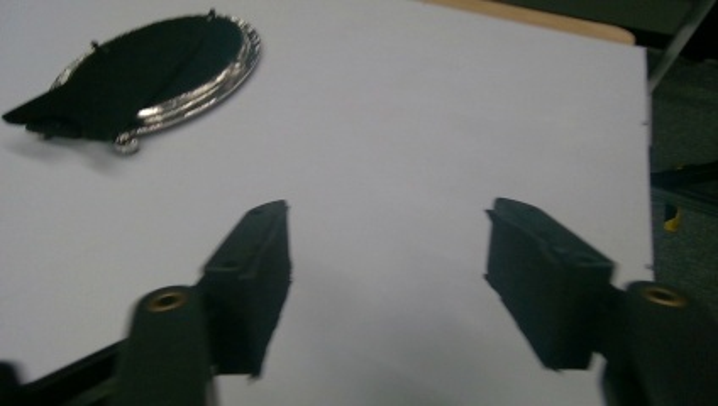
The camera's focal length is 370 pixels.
[request] How far apart, point to point, are the dish at [212, 85] and the surface at [178, 119], in inches?
[reply] 1.4 inches
[request] Determine the distance from the surface at [402, 134] to the surface at [337, 175]. Report lengths in inches.
[reply] 2.2 inches
[request] Looking at this photo, what's the depth of the dish at [212, 85], in inches?
[reply] 9.8 inches
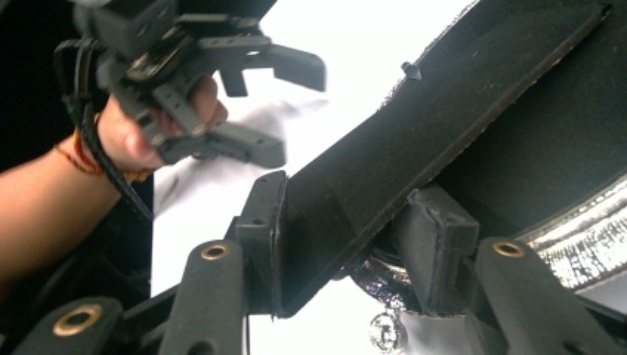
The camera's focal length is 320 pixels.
[request] How far apart, point to point, are the surface at [225, 252] and the ball clasp at [385, 329], in inches?
[reply] 3.0 inches
[request] Determine the distance from the surface at [528, 255] to the surface at [407, 252]. Report lengths in inches.
[reply] 1.1 inches
[request] Looking at this photo, what's the depth of the ball clasp at [385, 329], in inches?
[reply] 4.5 inches
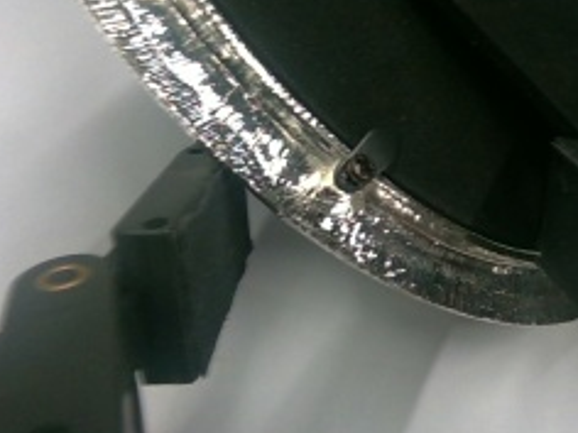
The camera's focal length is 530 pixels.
[request] How far apart, point to point, are the small screw at [358, 165] and the surface at [116, 267], in inches?
[reply] 1.6 inches
[request] Determine the distance from the surface at [461, 421] to the surface at [165, 380]. Report lengths in inches.
[reply] 2.7 inches
[request] Looking at this photo, what's the depth of the small screw at [358, 165], in inches?
[reply] 3.6 inches
